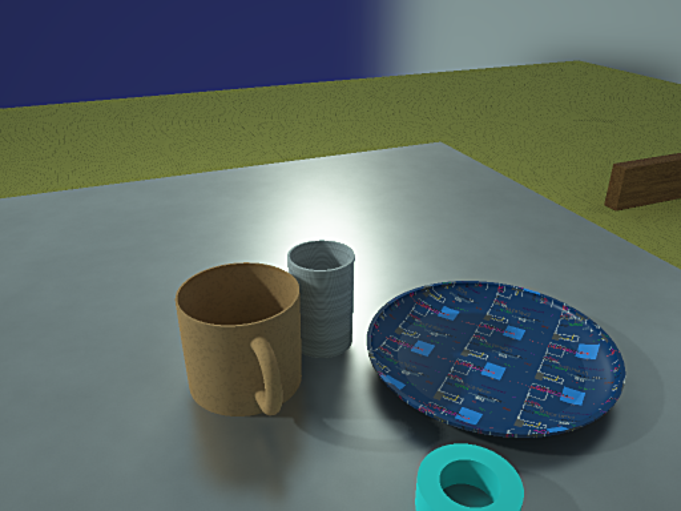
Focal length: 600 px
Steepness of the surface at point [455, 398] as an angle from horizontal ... 0 deg
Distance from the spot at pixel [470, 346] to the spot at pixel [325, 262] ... 126mm
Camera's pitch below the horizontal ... 28 deg
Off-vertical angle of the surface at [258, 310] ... 1 deg
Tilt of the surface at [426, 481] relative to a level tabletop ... 1 deg
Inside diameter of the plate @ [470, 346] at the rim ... 174mm
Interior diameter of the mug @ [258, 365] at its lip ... 77mm
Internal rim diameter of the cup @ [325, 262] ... 45mm
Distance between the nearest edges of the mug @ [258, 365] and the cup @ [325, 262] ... 6mm
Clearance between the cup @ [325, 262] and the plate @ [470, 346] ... 12mm
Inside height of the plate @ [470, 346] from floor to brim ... 12mm
